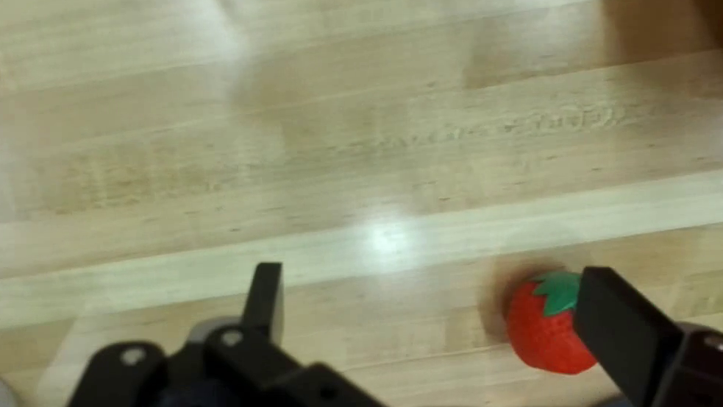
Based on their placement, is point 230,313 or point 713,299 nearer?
point 230,313

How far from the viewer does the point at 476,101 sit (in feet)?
0.72

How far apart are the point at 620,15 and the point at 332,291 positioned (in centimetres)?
16.2

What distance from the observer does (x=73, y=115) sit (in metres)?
0.21

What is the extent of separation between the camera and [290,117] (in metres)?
0.21

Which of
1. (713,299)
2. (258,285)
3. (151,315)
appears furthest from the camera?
(713,299)

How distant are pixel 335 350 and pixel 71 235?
13.2 cm

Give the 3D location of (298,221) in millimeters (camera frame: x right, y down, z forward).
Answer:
(-28, 8, 234)

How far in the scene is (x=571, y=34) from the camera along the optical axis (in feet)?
0.70

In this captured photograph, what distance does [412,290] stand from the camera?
0.832ft

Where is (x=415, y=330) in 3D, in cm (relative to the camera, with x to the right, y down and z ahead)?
(2.6, 6.2, 26.4)

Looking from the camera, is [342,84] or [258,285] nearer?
[258,285]

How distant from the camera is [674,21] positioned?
0.707ft

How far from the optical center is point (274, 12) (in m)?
0.20

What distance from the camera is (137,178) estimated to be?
0.719 ft

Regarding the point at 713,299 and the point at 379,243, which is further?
the point at 713,299

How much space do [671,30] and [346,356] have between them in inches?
7.76

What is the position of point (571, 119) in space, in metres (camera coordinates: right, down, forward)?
(0.085, -0.034, 0.227)

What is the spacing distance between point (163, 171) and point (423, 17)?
119 mm

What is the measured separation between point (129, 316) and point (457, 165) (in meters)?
0.16

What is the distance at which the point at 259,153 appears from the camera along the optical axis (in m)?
0.22

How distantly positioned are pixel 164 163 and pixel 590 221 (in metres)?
0.19

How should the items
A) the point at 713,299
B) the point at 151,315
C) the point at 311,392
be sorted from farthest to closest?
the point at 713,299, the point at 151,315, the point at 311,392
